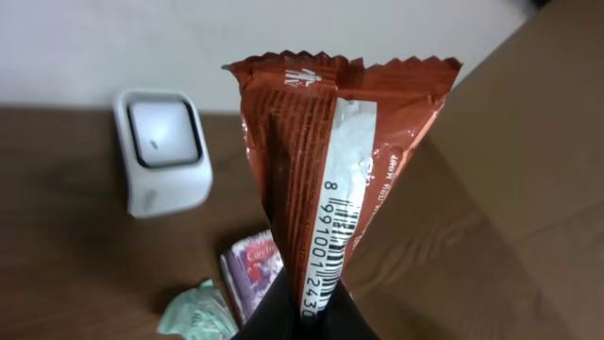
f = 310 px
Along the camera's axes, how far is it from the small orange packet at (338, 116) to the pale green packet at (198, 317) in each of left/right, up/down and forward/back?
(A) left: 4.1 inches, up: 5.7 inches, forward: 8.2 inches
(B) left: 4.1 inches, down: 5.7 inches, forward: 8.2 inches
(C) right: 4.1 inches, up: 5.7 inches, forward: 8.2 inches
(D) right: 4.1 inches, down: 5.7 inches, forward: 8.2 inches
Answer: (B)
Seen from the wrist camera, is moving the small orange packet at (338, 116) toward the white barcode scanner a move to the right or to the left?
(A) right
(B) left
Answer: (B)
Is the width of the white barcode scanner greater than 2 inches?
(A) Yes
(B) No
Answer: (A)
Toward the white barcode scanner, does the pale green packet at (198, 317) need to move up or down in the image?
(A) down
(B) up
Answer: (B)
